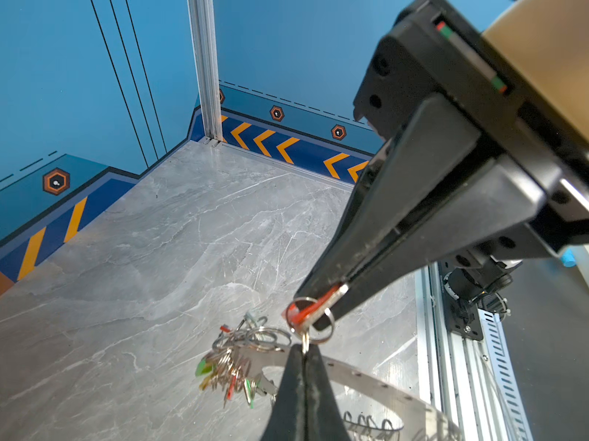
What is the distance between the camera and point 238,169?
72.0cm

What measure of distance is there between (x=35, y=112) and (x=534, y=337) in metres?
0.987

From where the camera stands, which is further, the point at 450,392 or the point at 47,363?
the point at 450,392

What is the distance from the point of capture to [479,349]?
1.542ft

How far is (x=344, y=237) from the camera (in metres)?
0.088

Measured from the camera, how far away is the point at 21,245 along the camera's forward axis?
17.17 inches

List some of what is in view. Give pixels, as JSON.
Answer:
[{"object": "split ring", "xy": [305, 340]}]

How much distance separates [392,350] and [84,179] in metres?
0.663

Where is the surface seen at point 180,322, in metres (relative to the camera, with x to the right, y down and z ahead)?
(-0.192, 0.162, 0.435)

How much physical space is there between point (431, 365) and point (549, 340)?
0.959 feet

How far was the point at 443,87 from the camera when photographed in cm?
7.7

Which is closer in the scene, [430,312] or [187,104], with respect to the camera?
[430,312]

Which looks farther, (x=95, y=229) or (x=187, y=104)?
(x=187, y=104)

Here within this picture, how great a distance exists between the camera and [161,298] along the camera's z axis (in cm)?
45.7

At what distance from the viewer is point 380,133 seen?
12.4 cm

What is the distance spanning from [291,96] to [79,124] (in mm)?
485

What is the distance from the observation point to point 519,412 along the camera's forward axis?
0.411 m

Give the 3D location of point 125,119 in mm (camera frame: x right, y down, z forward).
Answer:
(-365, -205, 551)
